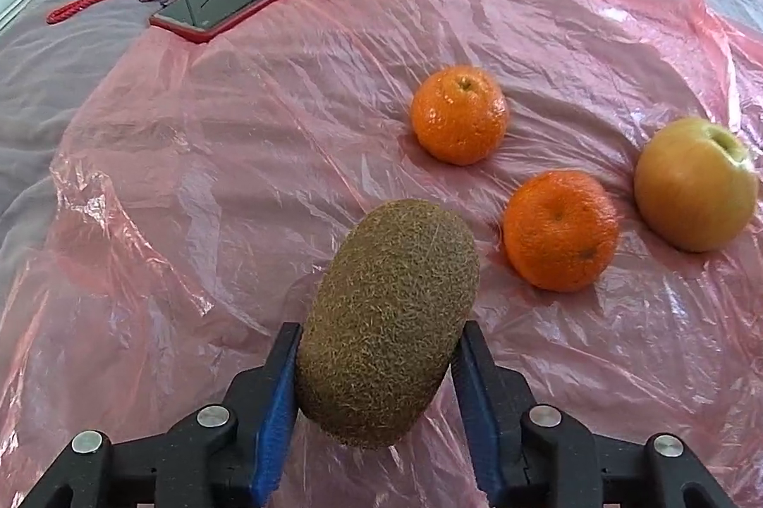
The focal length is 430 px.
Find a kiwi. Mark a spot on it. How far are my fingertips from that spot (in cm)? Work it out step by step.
Where the fingertips would meet: pixel (373, 336), depth ≈ 13.1 cm
Kiwi: pixel (389, 322), depth ≈ 10.0 cm
Forward = object depth - fingertip depth = 10.0 - 13.1 = -3.1 cm
Right of the fingertips ≈ 0.4 cm
Down from the fingertips ≈ -1.1 cm
Distance = sqrt(forward^2 + right^2 + down^2) = sqrt((-3.1)^2 + 0.4^2 + (-1.1)^2) = 3.3 cm
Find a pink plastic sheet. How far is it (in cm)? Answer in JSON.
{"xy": [247, 170], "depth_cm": 17.2}
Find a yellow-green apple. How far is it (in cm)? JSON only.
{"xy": [696, 184], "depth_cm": 15.3}
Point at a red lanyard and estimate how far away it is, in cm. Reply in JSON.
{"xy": [82, 3], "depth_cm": 27.2}
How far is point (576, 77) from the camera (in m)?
0.219
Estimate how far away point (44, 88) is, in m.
0.210
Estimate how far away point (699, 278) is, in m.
0.163
